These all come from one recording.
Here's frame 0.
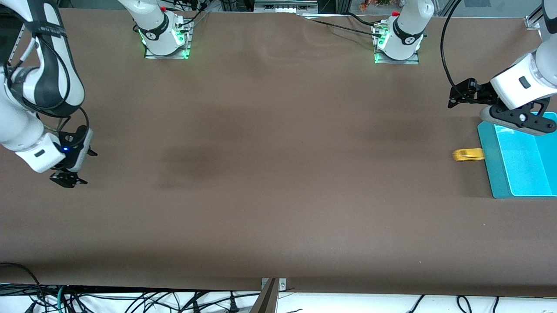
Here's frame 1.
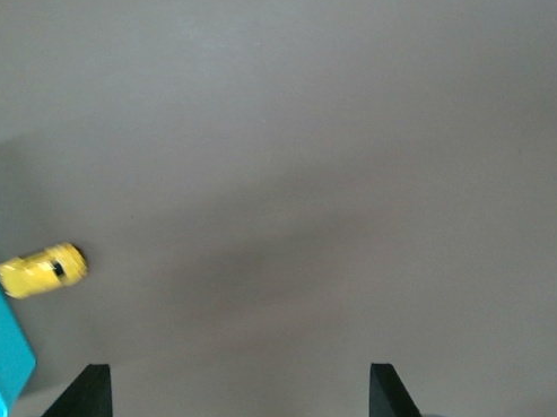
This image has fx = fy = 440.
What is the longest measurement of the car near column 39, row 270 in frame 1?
102mm

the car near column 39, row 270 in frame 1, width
48mm

